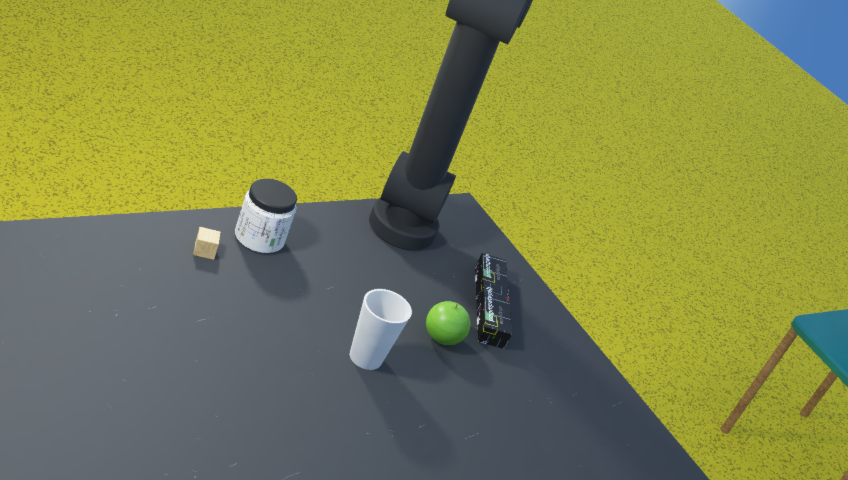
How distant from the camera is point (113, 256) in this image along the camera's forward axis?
1730 mm

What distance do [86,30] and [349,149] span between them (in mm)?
1038

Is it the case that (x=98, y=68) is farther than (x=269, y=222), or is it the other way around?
(x=98, y=68)

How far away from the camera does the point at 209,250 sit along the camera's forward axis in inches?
70.57

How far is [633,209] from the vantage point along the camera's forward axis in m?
4.417

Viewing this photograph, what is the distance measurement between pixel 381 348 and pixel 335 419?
136 mm

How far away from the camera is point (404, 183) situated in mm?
1952

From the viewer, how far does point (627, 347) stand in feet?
12.057

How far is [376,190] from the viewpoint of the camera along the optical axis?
3.903m

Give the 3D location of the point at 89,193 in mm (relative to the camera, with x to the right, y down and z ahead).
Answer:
(-987, -137, 3363)

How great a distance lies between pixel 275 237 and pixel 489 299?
371 millimetres

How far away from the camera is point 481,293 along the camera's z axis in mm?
1936

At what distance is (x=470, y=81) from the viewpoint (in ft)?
5.808

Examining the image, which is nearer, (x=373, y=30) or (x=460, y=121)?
(x=460, y=121)

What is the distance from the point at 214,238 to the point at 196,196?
1.781 m

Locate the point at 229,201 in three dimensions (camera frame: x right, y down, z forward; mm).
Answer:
(-609, -120, 3567)
